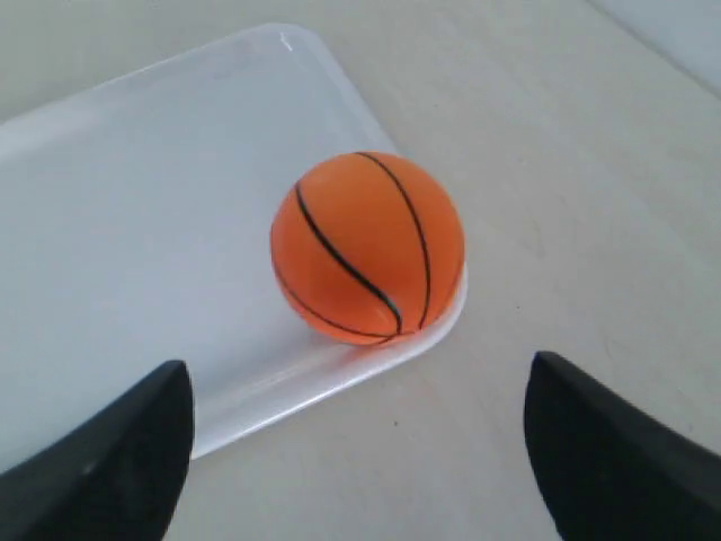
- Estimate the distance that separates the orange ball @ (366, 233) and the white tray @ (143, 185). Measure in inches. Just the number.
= 5.4
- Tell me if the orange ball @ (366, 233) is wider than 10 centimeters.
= No
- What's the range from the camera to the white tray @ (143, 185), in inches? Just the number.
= 9.5
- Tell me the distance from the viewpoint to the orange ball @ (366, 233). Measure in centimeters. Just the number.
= 14.6
